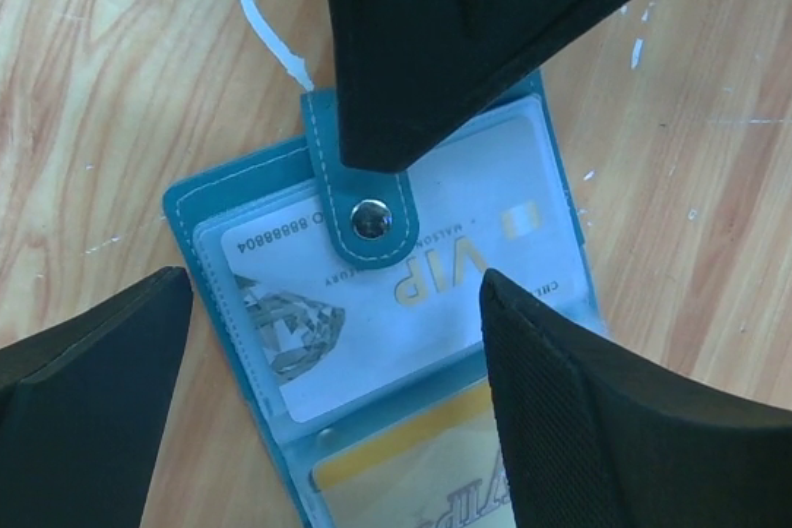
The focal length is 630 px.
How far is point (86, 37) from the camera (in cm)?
14.5
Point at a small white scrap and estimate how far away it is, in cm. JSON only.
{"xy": [295, 65], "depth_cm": 15.8}
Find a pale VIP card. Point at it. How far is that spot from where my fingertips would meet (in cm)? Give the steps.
Where the fingertips would meet: pixel (327, 284), depth ~ 14.9 cm
Pale VIP card: pixel (355, 328), depth ~ 16.0 cm
Ahead = object depth - fingertip depth = 16.0 - 14.9 = 1.1 cm
Right of the fingertips ~ 0.7 cm
Down from the fingertips ~ 1.3 cm
Total distance = sqrt(ahead**2 + right**2 + down**2) = sqrt(1.1**2 + 0.7**2 + 1.3**2) = 1.8 cm
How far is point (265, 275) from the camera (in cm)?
15.4
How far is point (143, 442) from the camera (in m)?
0.118
